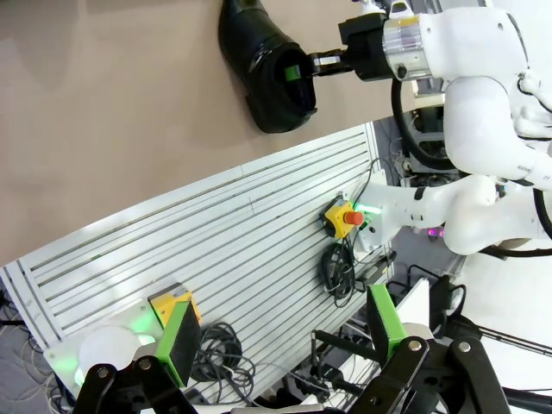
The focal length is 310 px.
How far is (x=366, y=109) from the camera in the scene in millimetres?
718

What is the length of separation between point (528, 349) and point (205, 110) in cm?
355.3

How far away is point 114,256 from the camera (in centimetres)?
51.2

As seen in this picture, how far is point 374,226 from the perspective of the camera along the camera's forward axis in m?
0.894

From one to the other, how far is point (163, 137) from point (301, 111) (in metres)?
0.209

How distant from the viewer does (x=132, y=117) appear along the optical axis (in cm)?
38.2

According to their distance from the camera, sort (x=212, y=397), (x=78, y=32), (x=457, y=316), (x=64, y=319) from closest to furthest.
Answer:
(x=78, y=32)
(x=64, y=319)
(x=212, y=397)
(x=457, y=316)

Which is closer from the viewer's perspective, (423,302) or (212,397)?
(212,397)

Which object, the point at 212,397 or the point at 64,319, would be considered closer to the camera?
the point at 64,319

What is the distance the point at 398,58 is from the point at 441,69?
0.053 metres

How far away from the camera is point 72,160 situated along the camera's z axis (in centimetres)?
33.5

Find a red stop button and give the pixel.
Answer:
[351,217]

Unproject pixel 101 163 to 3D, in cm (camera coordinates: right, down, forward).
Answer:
(-23.0, -6.4, 36.2)

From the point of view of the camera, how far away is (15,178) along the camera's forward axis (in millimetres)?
287

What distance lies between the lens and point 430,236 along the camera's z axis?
3198 millimetres

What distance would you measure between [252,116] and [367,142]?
56.2cm

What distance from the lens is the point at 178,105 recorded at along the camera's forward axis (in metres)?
0.425

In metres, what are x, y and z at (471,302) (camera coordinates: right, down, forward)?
(2.294, 1.066, 3.114)
